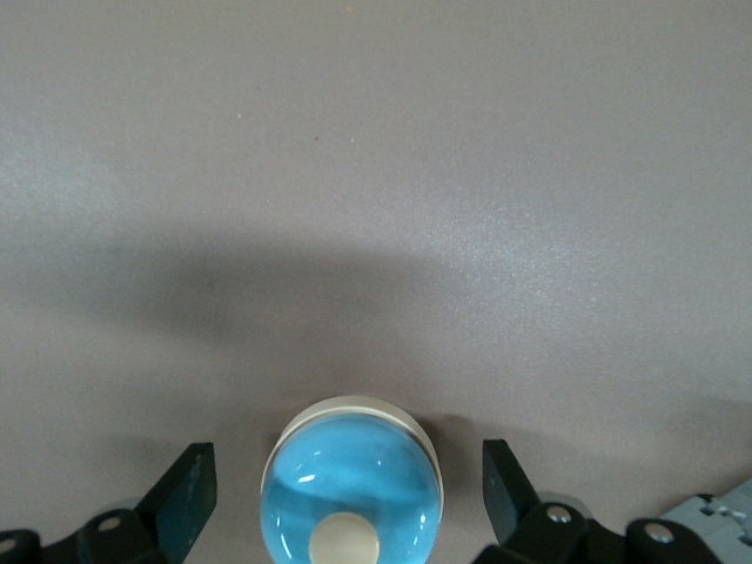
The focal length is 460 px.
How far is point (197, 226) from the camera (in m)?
0.16
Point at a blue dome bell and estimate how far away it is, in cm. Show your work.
Pixel: (350, 491)
Endpoints: (262, 479), (441, 479)
Size in pixels = 441 − 262 = 179 px
Actual size ≈ 5.7 cm
Depth = focal length × actual size / size in pixels = 460 × 5.7 / 179 = 14.6 cm
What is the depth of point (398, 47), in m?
0.16
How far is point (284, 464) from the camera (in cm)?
13.9
